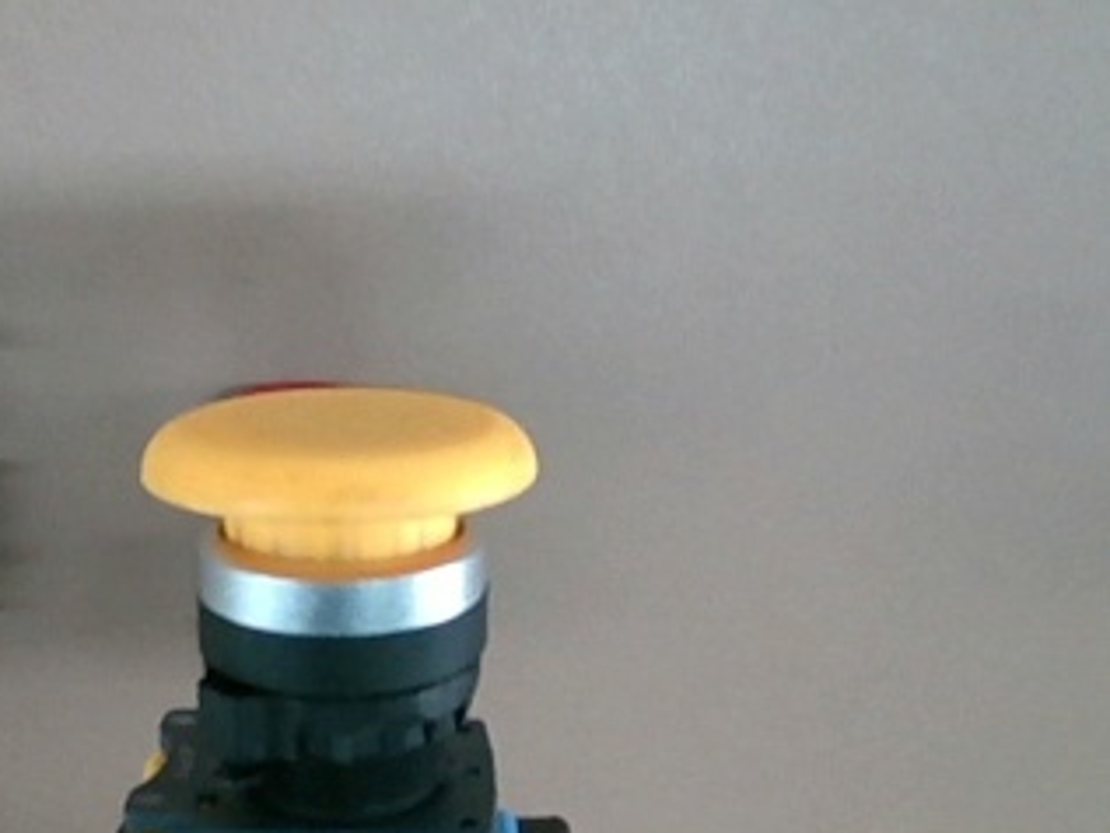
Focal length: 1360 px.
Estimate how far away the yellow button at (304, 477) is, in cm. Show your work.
Real span ≈ 4.1 cm
Edges: (141, 477), (533, 477)
Span in the image = 533 − 141 = 392 px
Distance from the camera = focal length × real span ÷ span in the image = 1360 × 4.1 ÷ 392 = 14.2 cm
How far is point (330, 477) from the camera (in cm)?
13.5
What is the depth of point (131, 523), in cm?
36.3
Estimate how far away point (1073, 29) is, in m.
0.35
